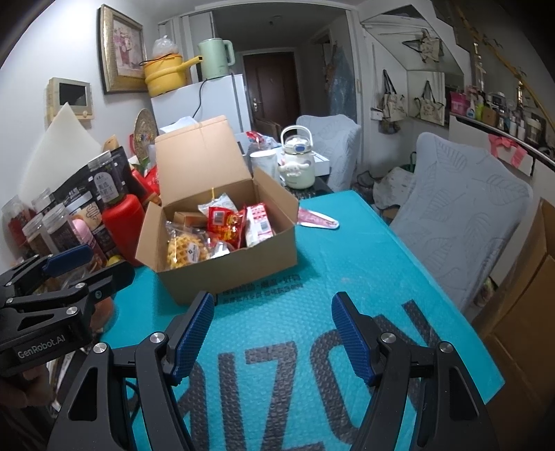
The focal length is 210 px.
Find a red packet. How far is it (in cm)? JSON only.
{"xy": [224, 222], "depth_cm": 43.0}
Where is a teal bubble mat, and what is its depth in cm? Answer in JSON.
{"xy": [295, 347], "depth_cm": 25.8}
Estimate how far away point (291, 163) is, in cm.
58.4
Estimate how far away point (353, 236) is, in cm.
41.8
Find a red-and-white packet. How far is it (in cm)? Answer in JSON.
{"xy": [258, 222], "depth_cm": 42.6}
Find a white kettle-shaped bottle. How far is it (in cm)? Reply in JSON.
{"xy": [297, 160], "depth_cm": 57.8}
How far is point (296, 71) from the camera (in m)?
2.952
